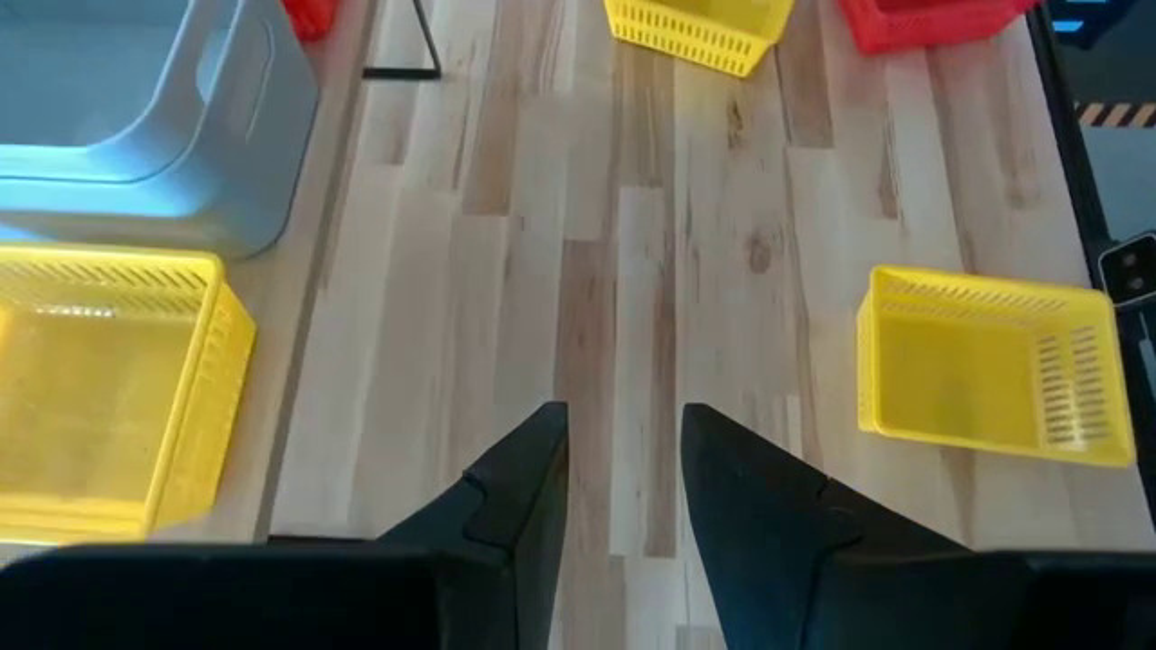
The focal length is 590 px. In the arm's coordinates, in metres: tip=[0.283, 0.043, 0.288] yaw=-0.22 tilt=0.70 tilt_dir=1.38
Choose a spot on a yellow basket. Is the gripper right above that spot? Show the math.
Yellow basket: at (988, 352)
Spot straight below the gripper: (613, 515)
Error right in the image ≈ 0.276 m
Error up in the image ≈ 0.111 m
Image right, in the arm's axes = (cos(yaw), sin(yaw)) = (cos(-0.22), sin(-0.22)) = (0.976, -0.218)
Image up, in the arm's axes = (-sin(yaw), cos(yaw)) = (0.218, 0.976)
Move = error right × image right + error up × image up = 0.276 × (0.976, -0.218) + 0.111 × (0.218, 0.976) = (0.294, 0.048) m
Target = tip + move = (0.283, 0.043) + (0.294, 0.048) = (0.577, 0.091) m
Length of the move = √(0.294² + 0.048²) = 0.298 m
Lined up (within 0.02 m)? 0.298 ≥ 0.02, so no
